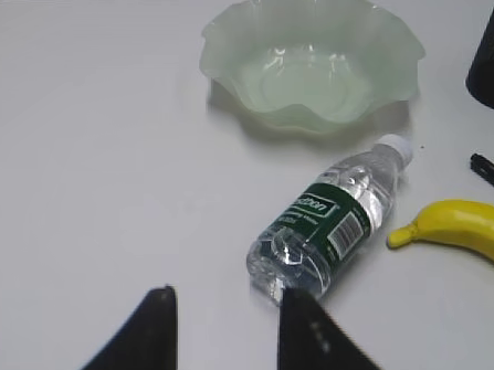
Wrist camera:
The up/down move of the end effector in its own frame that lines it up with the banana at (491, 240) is 10.8 cm down.
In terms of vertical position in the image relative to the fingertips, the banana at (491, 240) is further up.
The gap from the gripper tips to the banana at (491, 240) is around 34.3 cm.
